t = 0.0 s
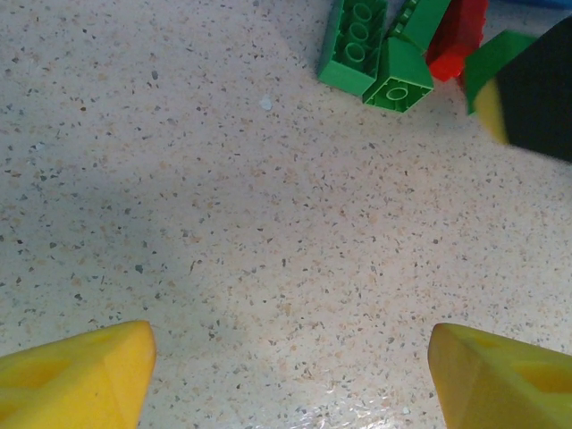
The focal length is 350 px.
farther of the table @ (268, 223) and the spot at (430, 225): the spot at (430, 225)
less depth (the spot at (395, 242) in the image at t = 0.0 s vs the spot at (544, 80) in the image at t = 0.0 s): the spot at (544, 80) in the image at t = 0.0 s
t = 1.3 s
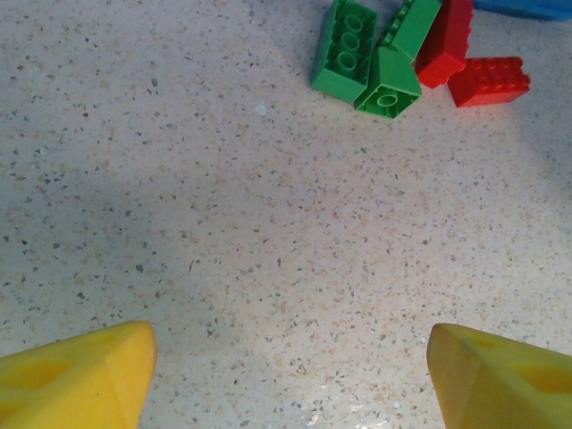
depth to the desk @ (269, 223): 20.0 centimetres
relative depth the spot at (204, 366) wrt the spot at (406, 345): -3.9 centimetres
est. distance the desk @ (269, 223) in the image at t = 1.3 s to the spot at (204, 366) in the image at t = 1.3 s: 8.2 centimetres
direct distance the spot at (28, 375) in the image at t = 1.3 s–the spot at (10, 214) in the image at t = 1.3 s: 12.3 centimetres
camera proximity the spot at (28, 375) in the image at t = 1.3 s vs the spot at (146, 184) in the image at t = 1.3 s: the spot at (28, 375) in the image at t = 1.3 s
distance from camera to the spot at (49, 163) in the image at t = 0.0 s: 16.4 centimetres
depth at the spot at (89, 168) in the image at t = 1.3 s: 17.5 centimetres
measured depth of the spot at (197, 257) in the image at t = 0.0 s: 17.6 centimetres
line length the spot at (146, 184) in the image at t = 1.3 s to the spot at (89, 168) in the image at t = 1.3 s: 2.8 centimetres
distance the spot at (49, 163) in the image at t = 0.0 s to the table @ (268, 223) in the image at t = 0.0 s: 11.1 centimetres
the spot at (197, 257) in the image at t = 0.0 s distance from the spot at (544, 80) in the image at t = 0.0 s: 17.8 centimetres
